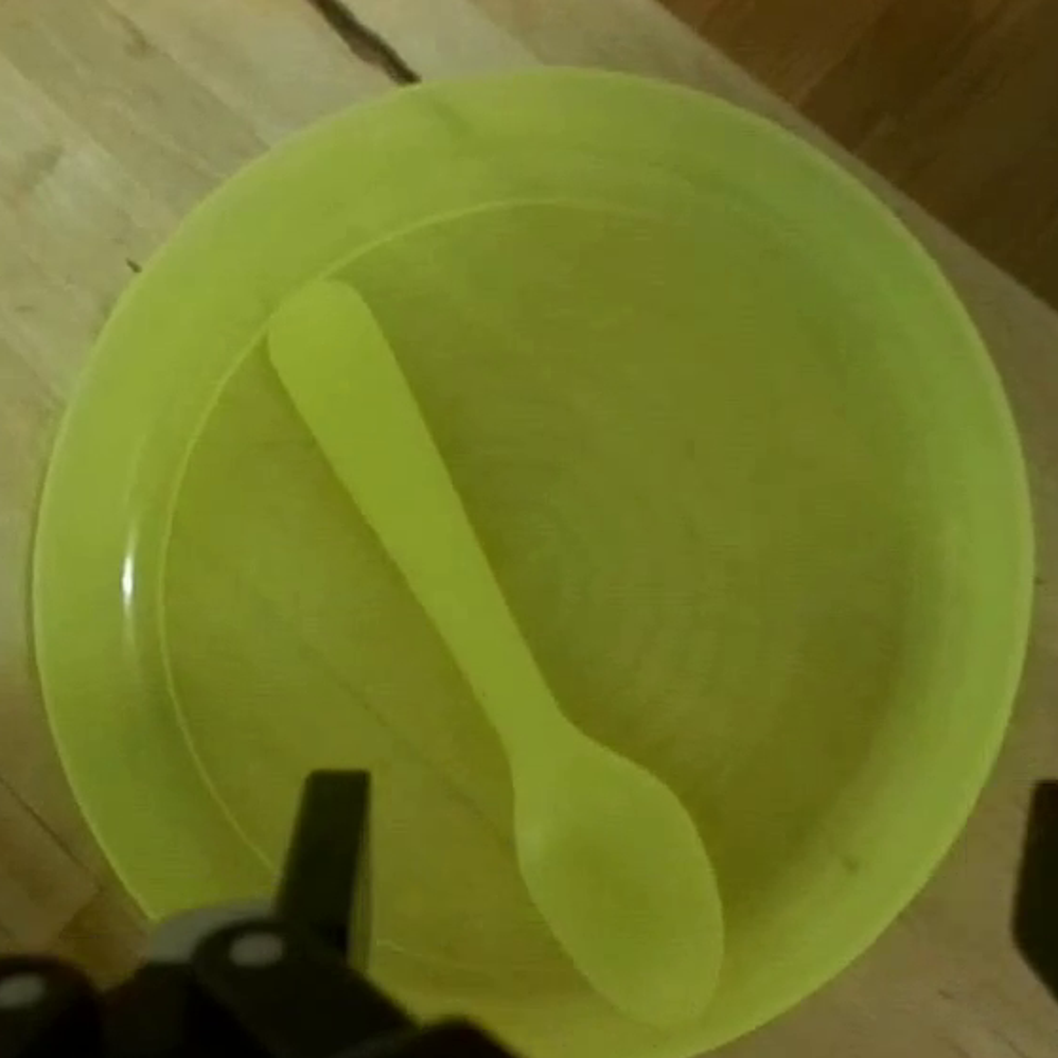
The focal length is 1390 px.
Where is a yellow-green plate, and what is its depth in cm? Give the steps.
Pixel: (782, 568)
Edge pixels: (84, 369), (1003, 736)
Size in pixels = √((1003 − 84)² + (736 − 369)²) = 990 px
Physical size ≈ 18.2 cm
Depth = focal length × physical size / size in pixels = 1390 × 18.2 / 990 = 25.6 cm
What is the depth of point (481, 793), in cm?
27.0
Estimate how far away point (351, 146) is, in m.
0.263
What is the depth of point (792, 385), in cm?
25.5
